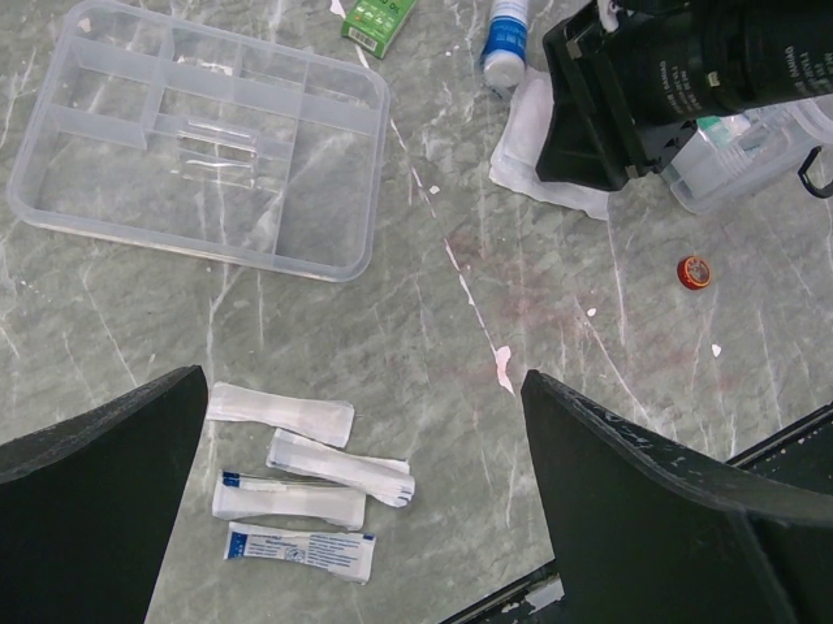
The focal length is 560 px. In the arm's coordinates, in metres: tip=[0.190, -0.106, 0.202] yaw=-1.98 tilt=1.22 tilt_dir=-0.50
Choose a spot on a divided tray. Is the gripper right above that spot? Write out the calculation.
Divided tray: at (199, 137)
Where the gripper would land: (293, 444)
Gap right in the image ≈ -0.073 m
Gap up in the image ≈ 0.195 m
Image right, in the arm's axes = (cos(yaw), sin(yaw)) = (cos(-1.98), sin(-1.98)) = (-0.398, -0.917)
Image up, in the arm's axes = (-sin(yaw), cos(yaw)) = (0.917, -0.398)
Move = gap right × image right + gap up × image up = -0.073 × (-0.398, -0.917) + 0.195 × (0.917, -0.398) = (0.208, -0.011) m
New position = tip + move = (0.190, -0.106) + (0.208, -0.011) = (0.398, -0.117) m
Distance to move = √(0.208² + (-0.011)²) = 0.208 m
Lined up (within 0.02 m)? 0.208 ≥ 0.02, so no
